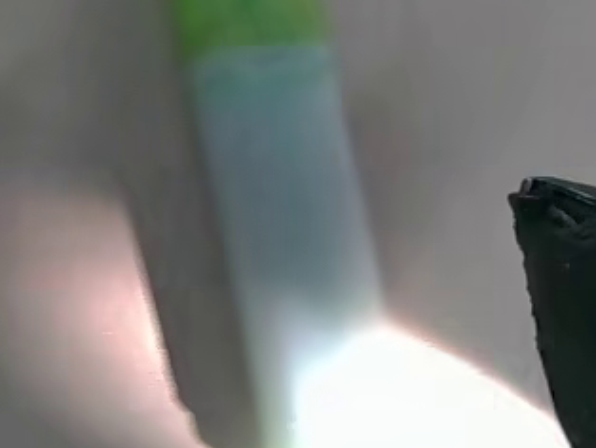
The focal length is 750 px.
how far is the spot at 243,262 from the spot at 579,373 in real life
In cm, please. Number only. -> 4.7
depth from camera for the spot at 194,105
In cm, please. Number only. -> 12.0
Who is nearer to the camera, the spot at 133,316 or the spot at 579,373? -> spot at 579,373
